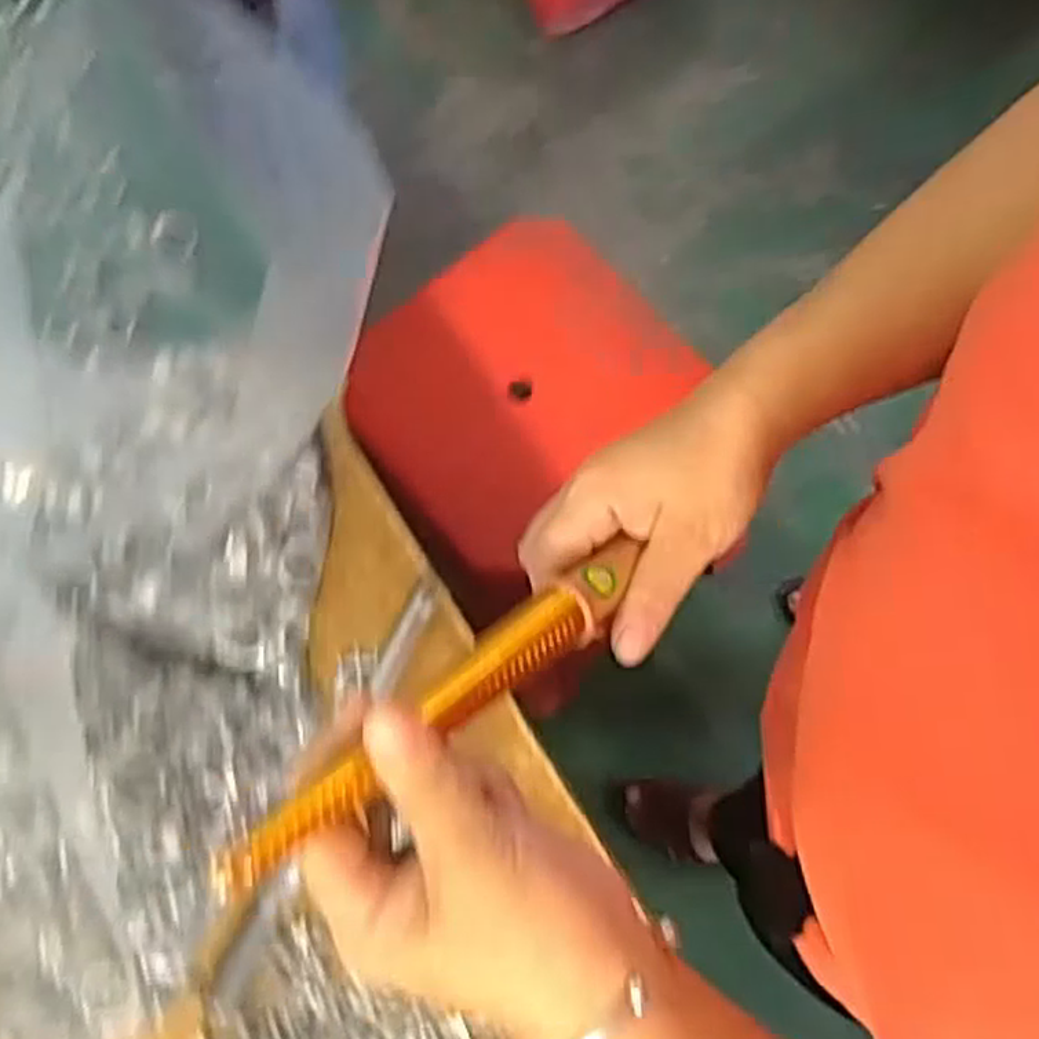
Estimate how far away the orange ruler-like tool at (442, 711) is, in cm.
31.6
